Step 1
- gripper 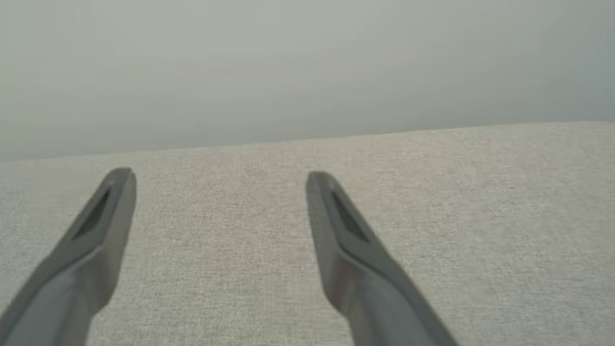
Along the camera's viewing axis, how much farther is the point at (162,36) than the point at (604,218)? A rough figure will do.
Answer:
9 inches
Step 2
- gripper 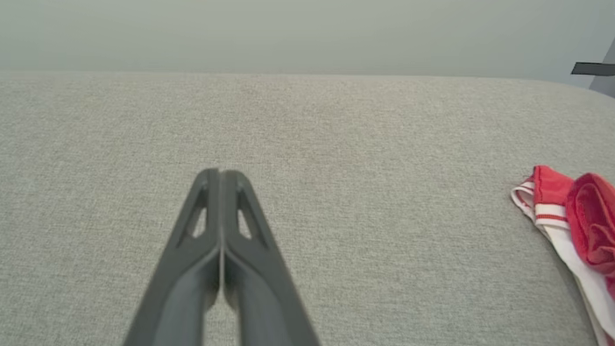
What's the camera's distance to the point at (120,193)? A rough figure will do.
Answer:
12 inches
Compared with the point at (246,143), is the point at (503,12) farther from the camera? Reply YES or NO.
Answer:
YES
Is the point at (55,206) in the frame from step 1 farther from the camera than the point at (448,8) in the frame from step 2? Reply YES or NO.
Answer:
NO
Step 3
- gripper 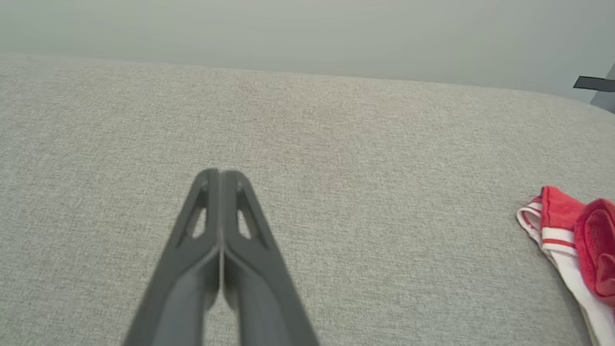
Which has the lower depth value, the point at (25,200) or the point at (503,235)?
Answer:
the point at (25,200)
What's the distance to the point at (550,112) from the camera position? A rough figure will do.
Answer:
19 inches
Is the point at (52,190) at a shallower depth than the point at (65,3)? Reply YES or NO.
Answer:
YES
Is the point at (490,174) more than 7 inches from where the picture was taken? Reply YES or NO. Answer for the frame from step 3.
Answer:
YES
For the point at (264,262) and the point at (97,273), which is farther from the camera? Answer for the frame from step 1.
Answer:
the point at (264,262)
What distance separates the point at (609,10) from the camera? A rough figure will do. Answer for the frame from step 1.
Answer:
23 inches
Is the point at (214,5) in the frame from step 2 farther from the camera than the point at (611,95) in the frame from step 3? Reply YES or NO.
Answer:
NO
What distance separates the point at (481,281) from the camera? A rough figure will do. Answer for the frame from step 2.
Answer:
11 inches
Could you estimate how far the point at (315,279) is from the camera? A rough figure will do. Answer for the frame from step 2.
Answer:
11 inches
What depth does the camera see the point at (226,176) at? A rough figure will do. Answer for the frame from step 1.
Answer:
16 inches
